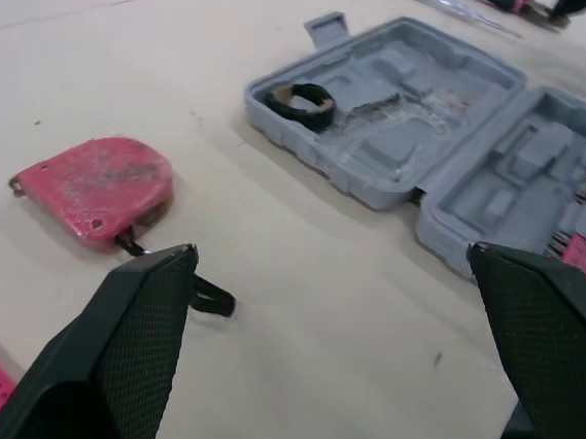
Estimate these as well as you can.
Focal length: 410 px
The camera sees the point at <349, 61> at a depth of 30 cm.
The photo places the scuffed pink plastic tape measure at pixel <93, 187> at a depth of 19 cm.
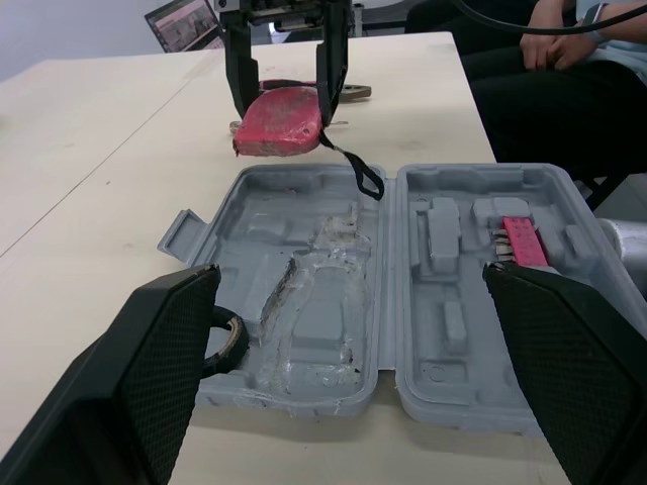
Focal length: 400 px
The camera sees the person at pixel <567, 60> at a depth of 87 cm.
The photo places the point at <260, 153> at a depth of 27 cm.
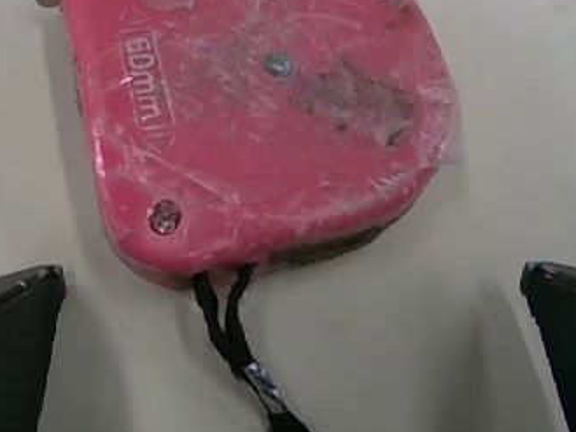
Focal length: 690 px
The camera sees the pink tape measure at pixel <265, 98> at a depth of 10 cm.
The photo places the point at <238, 109> at a depth of 10 cm.
